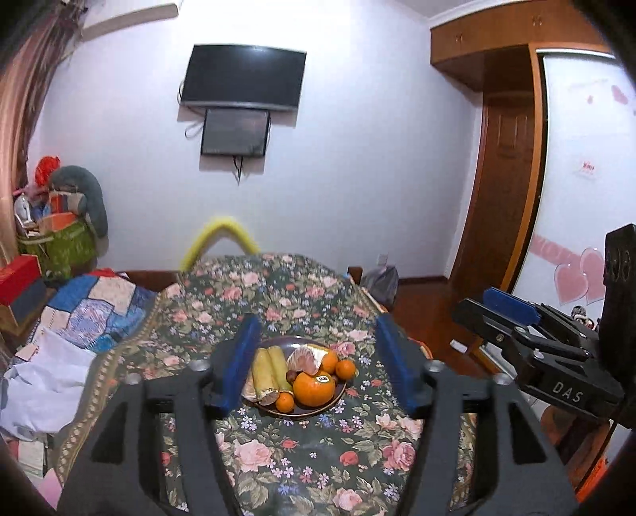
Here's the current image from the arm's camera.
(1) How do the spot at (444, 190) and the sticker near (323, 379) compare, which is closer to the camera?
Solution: sticker near (323, 379)
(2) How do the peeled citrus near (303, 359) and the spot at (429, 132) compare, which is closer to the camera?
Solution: peeled citrus near (303, 359)
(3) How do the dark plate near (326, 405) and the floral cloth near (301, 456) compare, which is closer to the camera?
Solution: floral cloth
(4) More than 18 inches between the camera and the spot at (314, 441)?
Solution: No.
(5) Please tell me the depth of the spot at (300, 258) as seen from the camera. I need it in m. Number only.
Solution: 0.899
